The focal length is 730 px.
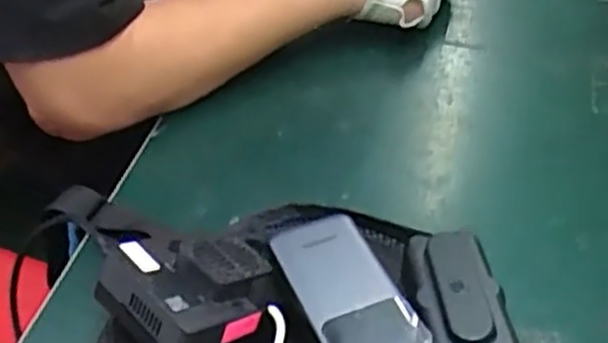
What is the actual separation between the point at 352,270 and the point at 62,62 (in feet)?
0.807

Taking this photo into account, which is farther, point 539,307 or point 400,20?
point 400,20

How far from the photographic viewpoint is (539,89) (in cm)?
61.1

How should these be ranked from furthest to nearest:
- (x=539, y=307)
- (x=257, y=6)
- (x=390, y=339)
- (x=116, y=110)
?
(x=257, y=6) → (x=116, y=110) → (x=539, y=307) → (x=390, y=339)

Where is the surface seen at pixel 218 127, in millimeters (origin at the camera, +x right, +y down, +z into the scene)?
(-65, -35, 572)

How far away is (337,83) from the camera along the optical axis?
61.0 cm

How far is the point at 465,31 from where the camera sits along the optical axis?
0.671 meters

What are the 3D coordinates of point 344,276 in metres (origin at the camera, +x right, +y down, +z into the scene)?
(0.023, 0.058, 0.407)

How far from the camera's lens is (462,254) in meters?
0.439

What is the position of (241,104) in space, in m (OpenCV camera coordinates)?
(-0.049, -0.054, 0.588)

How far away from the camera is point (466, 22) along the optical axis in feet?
2.243

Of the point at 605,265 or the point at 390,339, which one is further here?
the point at 605,265

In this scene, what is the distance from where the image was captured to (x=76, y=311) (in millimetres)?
470

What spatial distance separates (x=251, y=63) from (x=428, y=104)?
15.6 cm

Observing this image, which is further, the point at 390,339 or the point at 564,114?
the point at 564,114

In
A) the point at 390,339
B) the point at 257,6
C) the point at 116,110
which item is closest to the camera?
the point at 390,339

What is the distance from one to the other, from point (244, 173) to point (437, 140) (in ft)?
0.494

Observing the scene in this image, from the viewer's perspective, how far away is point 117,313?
0.408 meters

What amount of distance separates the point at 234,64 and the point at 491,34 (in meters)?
0.243

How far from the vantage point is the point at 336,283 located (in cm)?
40.4

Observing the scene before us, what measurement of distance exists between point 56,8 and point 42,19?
0.012 meters

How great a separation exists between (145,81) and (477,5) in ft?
1.127

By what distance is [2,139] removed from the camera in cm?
83.9
